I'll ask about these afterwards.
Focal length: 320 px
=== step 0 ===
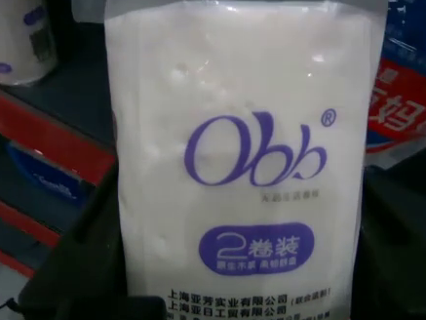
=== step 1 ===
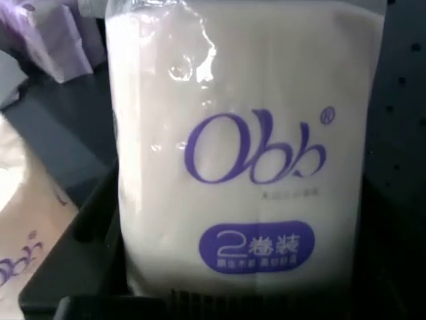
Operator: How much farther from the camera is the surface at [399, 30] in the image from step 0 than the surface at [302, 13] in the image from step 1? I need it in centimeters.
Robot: 17.6
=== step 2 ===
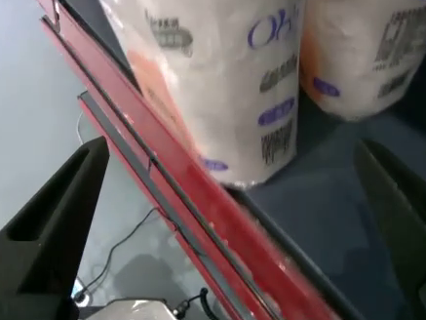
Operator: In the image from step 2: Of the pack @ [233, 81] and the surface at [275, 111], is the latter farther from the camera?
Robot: Yes
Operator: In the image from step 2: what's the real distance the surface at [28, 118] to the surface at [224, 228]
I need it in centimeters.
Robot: 161.6
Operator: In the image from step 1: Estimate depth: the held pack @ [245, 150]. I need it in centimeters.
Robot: 6.7
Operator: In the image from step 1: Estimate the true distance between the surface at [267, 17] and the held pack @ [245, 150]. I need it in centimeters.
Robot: 2.6
